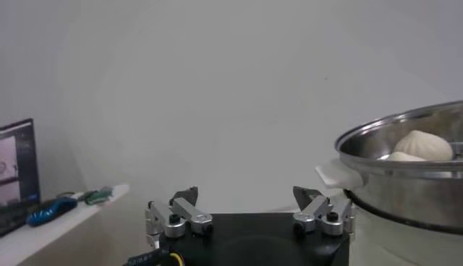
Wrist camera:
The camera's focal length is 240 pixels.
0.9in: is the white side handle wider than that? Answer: yes
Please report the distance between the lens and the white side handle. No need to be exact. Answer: That's 12in.
